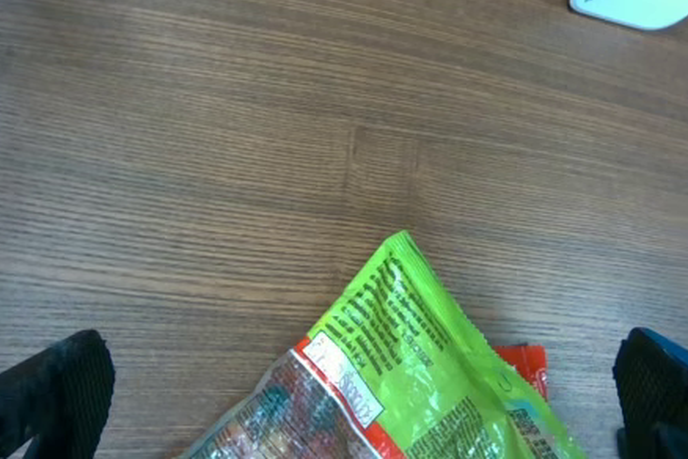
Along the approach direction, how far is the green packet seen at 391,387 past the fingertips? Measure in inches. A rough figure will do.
4 in

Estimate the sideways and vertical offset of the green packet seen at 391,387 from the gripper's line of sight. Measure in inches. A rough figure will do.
Right: 0 in; down: 4 in

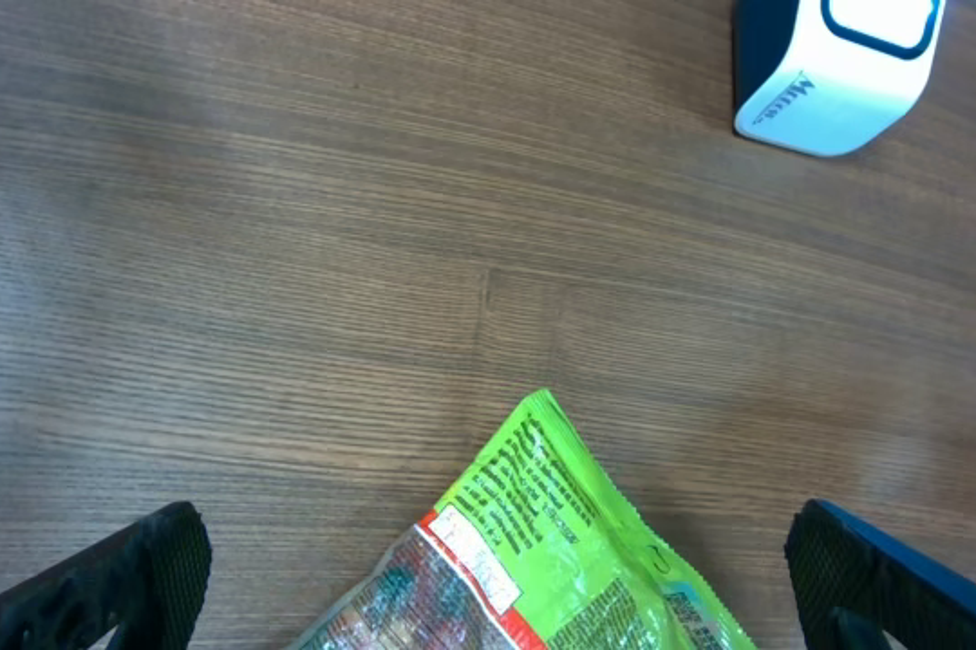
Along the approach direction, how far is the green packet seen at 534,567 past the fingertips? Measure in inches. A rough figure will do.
4 in

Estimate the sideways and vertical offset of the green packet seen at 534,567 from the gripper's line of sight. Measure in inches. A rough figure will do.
Right: 0 in; down: 4 in

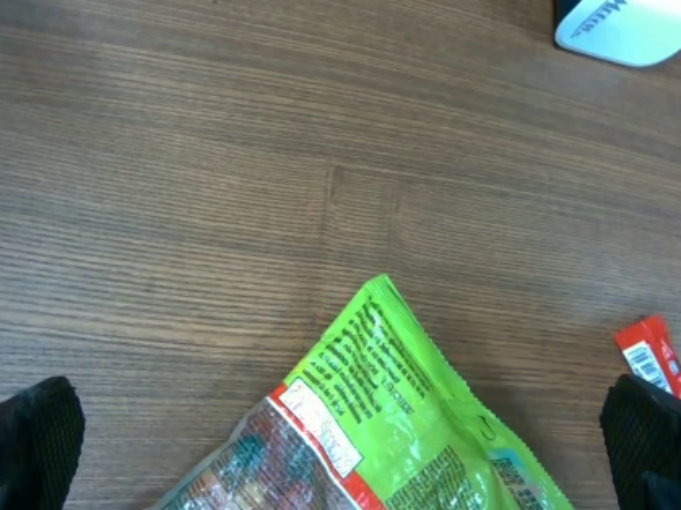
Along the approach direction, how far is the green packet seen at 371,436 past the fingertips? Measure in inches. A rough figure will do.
4 in

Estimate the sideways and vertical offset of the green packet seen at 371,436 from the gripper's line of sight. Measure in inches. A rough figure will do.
Right: 0 in; down: 4 in

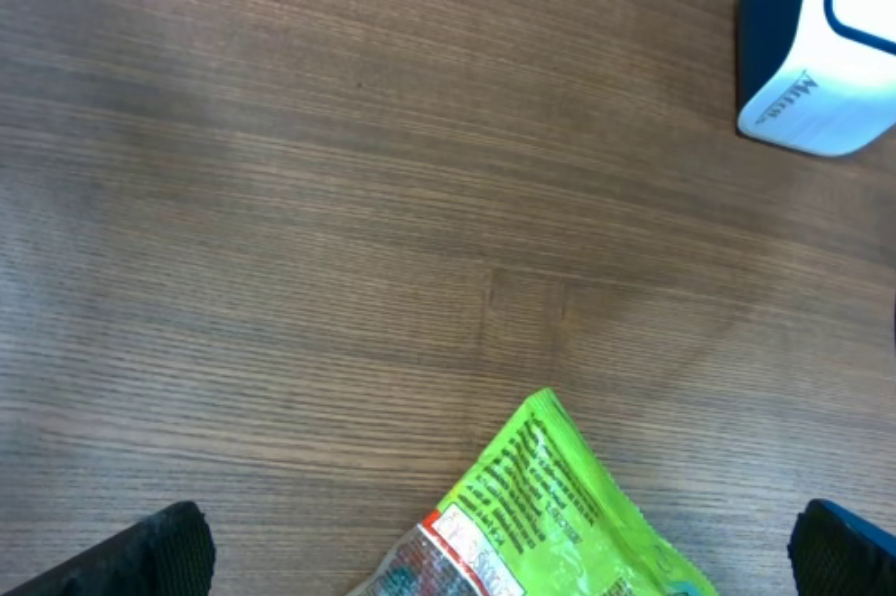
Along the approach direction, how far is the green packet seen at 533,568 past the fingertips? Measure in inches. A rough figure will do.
4 in

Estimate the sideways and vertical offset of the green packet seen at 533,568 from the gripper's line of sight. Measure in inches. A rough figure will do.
Right: 0 in; down: 4 in

